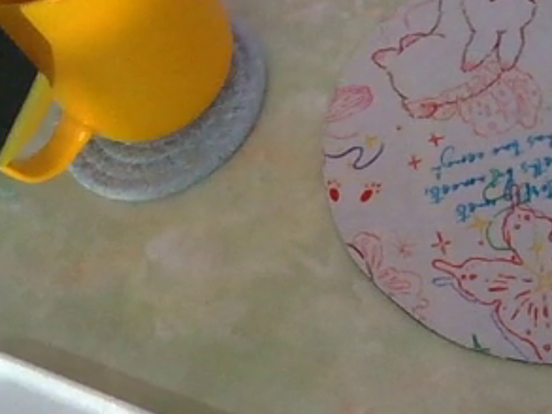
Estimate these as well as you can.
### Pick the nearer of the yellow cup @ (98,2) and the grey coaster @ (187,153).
the yellow cup

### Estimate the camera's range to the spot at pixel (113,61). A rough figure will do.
266 mm

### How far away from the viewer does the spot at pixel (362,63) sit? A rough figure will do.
321 mm

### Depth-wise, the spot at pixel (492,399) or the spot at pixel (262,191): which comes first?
the spot at pixel (492,399)

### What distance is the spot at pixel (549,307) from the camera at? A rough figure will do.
245 mm

